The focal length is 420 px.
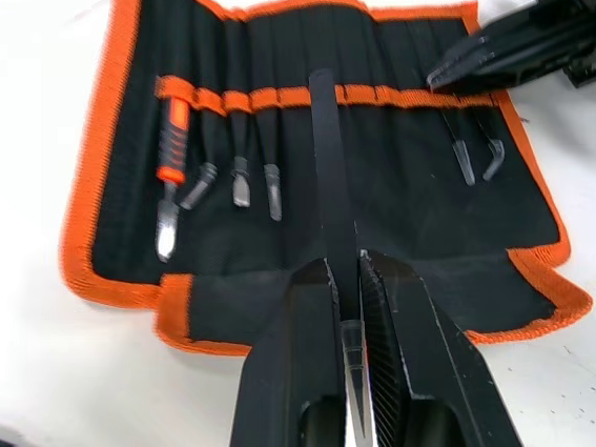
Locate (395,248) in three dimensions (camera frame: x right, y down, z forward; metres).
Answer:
(0.043, 0.011, 0.182)

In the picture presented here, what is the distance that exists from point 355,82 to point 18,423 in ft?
0.696

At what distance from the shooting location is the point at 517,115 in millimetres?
218

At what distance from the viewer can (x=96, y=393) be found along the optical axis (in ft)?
0.513

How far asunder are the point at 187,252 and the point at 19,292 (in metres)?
0.070

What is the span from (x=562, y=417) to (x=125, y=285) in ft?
0.584

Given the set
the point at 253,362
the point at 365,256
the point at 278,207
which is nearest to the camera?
the point at 253,362

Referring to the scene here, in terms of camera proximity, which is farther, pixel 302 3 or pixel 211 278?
pixel 302 3

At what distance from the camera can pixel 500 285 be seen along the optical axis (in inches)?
6.73

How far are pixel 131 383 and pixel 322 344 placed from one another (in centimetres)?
12.2

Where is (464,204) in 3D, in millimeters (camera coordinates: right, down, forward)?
(78, -9, 192)

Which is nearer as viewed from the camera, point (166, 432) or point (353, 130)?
point (166, 432)

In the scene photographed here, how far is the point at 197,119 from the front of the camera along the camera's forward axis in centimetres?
21.3

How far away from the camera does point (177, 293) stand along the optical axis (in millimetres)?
169

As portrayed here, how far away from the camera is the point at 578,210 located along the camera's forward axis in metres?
0.191

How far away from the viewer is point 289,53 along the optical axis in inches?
9.20

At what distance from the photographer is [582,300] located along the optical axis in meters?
0.150

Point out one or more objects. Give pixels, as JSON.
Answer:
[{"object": "orange stitched band", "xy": [415, 96]}]
